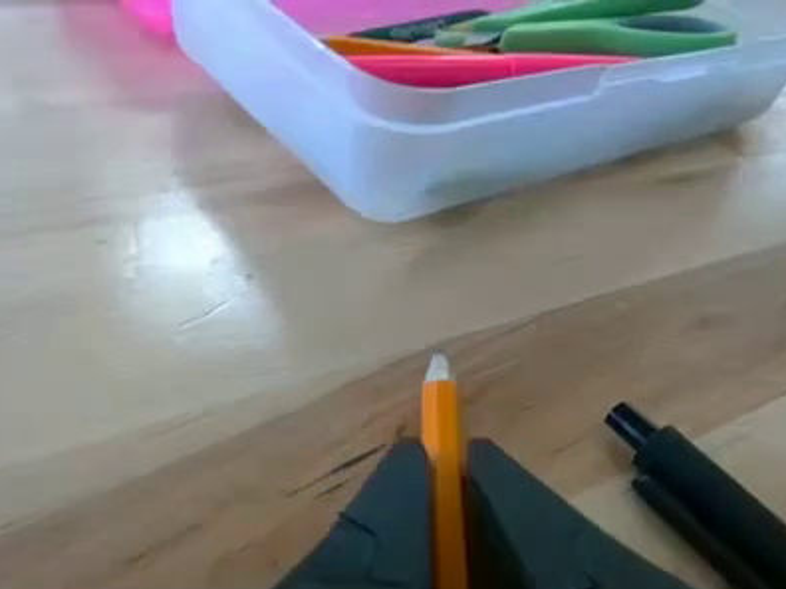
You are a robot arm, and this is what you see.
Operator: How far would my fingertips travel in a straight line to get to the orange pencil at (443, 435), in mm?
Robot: 12 millimetres
